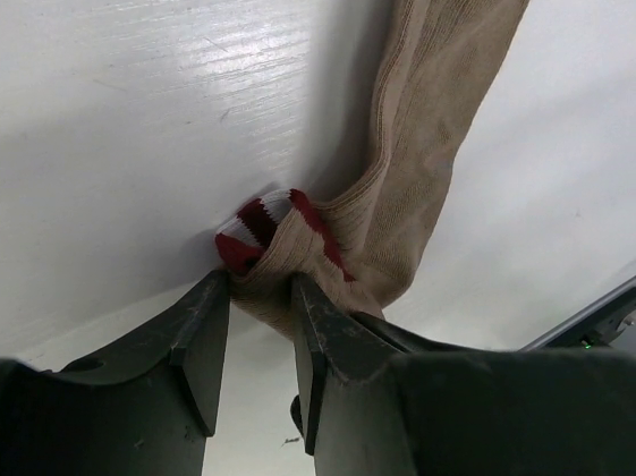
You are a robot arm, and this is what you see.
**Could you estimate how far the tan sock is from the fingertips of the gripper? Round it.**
11 centimeters.

